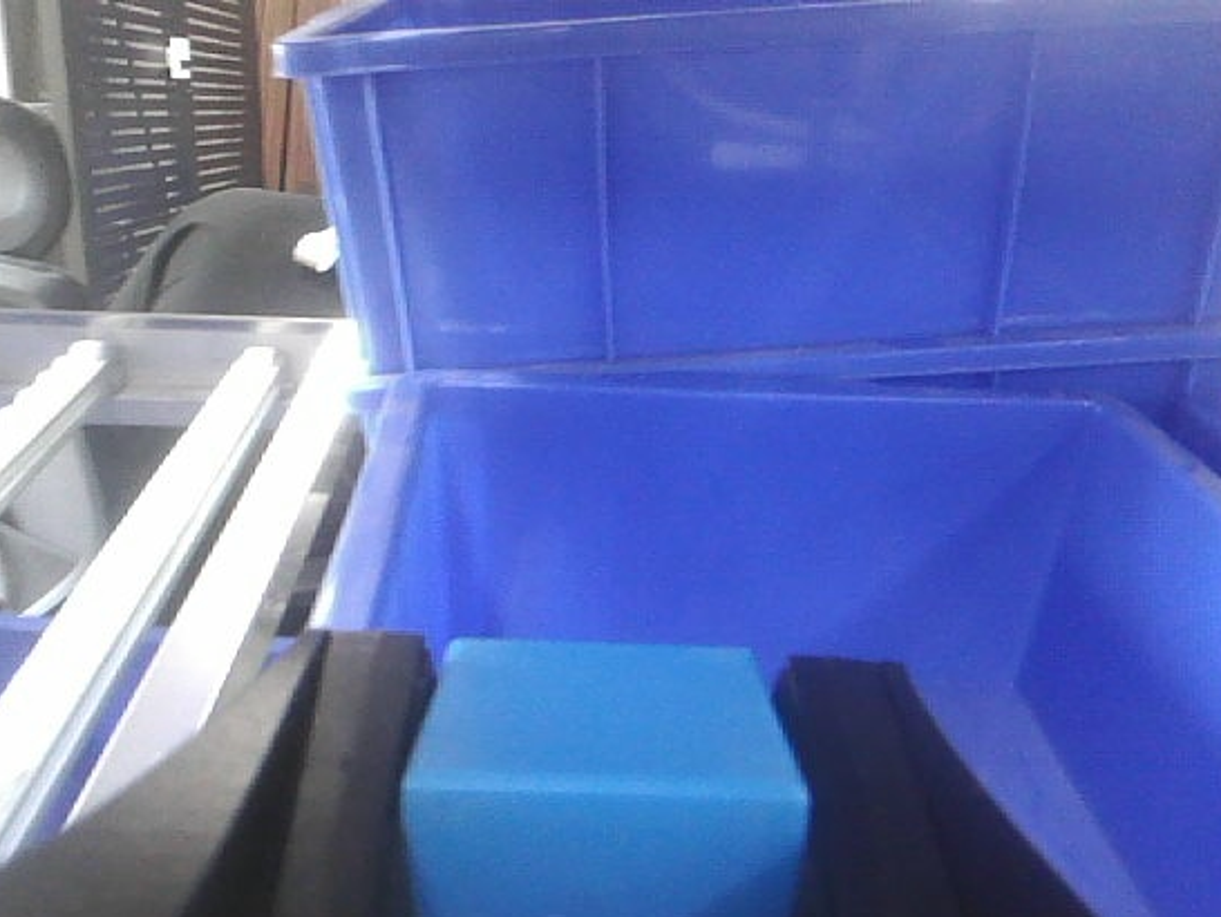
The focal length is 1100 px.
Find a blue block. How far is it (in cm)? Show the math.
Location: (604, 795)
Edges: (412, 856), (798, 859)
Span in the image = sqrt((798 - 412)^2 + (859 - 856)^2) = 386 px
Physical span: about 3.2 cm
Distance from the camera = focal length * physical span / span in the image = 1100 * 3.2 / 386 = 9.1 cm
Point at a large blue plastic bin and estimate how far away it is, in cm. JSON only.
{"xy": [569, 180], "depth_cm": 49.6}
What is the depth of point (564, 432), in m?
0.527
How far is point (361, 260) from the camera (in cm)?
51.7
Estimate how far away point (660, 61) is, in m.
0.472
